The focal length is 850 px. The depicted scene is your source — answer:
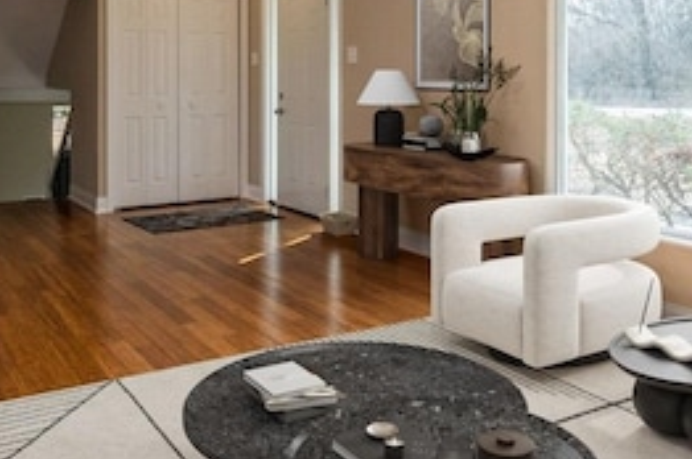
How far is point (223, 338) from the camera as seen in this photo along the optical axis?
407 cm

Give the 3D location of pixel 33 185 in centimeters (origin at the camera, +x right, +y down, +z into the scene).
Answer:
(-327, -48, 889)

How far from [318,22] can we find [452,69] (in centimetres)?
193

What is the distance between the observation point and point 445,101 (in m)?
5.51

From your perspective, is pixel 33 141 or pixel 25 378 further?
pixel 33 141

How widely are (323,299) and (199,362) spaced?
1.15 meters

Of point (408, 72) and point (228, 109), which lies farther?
point (228, 109)

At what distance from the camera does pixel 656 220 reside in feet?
12.1

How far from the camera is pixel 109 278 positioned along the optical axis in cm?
522

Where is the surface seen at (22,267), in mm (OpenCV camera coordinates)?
(-2076, 228, 5516)

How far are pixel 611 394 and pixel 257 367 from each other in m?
1.49

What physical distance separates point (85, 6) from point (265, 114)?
6.46 ft

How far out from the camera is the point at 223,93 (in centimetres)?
804

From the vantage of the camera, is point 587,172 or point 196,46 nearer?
point 587,172

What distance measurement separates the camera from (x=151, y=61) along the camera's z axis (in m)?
7.61

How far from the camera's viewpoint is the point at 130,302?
15.4 feet

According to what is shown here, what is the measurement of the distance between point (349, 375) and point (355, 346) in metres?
0.28

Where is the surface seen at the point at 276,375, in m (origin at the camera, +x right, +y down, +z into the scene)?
(-0.20, 0.42, 2.51)

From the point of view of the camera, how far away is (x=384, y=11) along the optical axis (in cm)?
608

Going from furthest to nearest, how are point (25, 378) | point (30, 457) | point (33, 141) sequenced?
point (33, 141), point (25, 378), point (30, 457)

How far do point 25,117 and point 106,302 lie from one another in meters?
4.84

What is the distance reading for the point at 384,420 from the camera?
2.18 m

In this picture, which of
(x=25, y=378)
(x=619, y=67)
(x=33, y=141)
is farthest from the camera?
(x=33, y=141)
